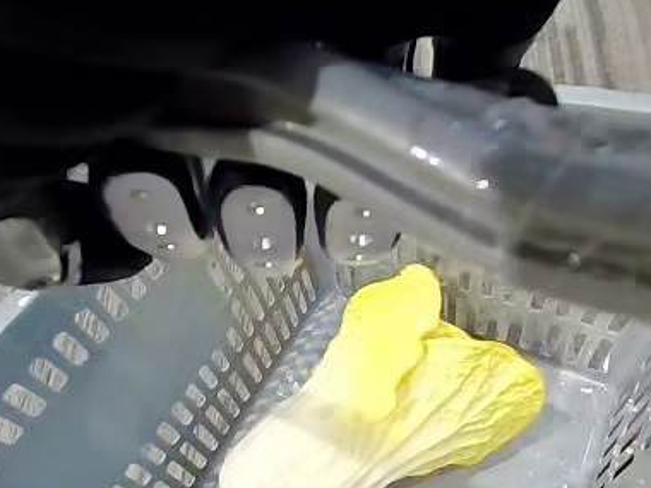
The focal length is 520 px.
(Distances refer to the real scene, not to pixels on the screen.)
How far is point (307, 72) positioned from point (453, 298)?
27.2cm

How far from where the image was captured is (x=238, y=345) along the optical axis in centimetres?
31.3

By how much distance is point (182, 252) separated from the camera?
0.303ft

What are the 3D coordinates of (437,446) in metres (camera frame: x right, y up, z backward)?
(0.058, -0.105, -0.270)

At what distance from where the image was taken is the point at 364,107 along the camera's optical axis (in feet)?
0.207

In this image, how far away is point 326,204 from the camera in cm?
8.2

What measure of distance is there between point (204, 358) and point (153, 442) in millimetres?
53

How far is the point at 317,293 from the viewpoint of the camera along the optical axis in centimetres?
38.3

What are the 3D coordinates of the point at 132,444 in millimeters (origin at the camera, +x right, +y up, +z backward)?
(-100, -104, -253)

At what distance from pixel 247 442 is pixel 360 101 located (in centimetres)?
25.5

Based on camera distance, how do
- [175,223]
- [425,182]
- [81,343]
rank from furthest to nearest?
1. [81,343]
2. [175,223]
3. [425,182]

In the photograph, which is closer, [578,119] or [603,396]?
[578,119]

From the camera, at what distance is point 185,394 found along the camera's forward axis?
0.915ft

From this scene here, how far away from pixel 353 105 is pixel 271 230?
3.1 cm

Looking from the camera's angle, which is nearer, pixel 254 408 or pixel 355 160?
pixel 355 160

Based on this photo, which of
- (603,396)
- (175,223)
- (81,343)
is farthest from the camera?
(603,396)

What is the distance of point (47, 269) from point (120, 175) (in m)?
0.024

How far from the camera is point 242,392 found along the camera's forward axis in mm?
329

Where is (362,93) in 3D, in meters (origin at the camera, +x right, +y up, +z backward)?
(0.004, 0.018, -0.063)

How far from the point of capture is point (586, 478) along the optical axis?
277mm

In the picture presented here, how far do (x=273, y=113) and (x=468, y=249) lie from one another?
0.029 meters

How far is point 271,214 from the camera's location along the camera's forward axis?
84 mm

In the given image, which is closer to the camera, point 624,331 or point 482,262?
point 482,262
